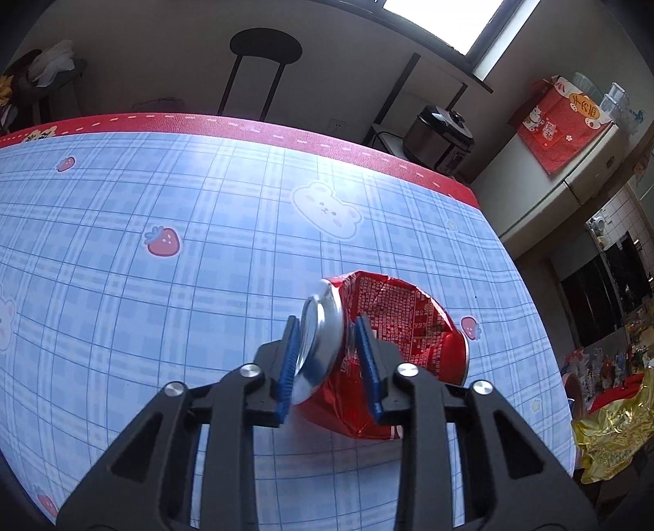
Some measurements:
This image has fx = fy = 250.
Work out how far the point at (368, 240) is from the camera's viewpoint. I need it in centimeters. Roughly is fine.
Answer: Roughly 21 centimeters
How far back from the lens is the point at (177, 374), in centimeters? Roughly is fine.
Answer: Roughly 11 centimeters
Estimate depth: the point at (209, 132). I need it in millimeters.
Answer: Roughly 220 millimeters
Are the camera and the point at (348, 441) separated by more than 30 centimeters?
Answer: Nope
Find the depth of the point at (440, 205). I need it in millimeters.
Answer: Roughly 291 millimeters
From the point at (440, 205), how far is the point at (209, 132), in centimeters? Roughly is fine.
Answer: Roughly 28 centimeters
